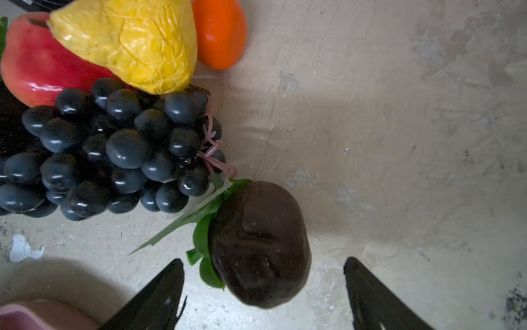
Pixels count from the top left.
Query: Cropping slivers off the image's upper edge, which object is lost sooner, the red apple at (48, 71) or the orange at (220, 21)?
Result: the orange
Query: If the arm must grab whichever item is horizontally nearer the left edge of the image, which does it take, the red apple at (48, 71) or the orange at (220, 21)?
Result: the red apple
